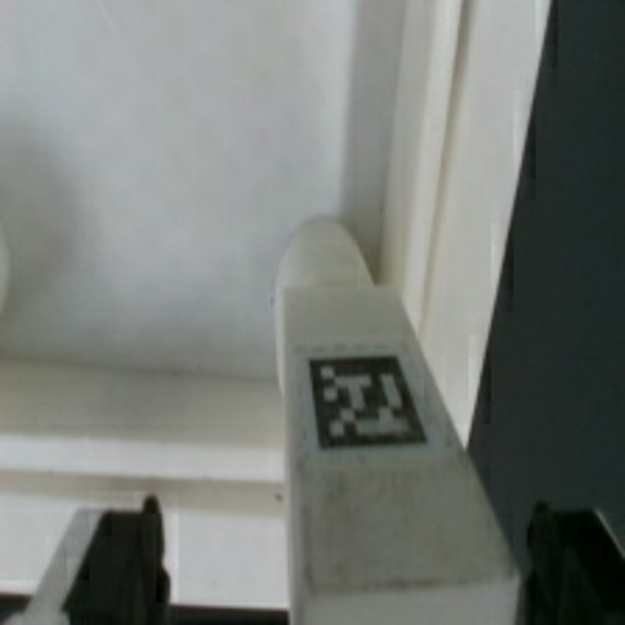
- Please report the distance between the lens and the point at (364, 509). In cm, please. Reply in plain English.
- The depth is 6.9 cm.
- Please report the distance between the lens and the point at (595, 358). In cm, please. Reply in plain English.
- The depth is 18.0 cm.
- Please report the distance between the lens and the point at (272, 352). In cm, please. Reply in plain English.
- The depth is 15.1 cm.
